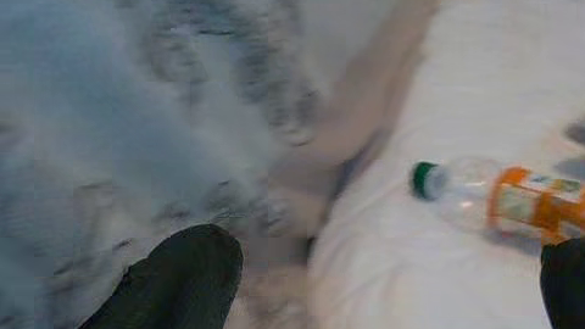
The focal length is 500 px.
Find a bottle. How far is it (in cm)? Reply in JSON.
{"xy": [474, 193], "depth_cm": 41.3}
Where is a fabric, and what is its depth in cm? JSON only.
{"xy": [163, 78], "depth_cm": 26.3}
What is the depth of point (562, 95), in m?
0.58
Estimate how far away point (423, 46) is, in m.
0.78
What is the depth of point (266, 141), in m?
0.36
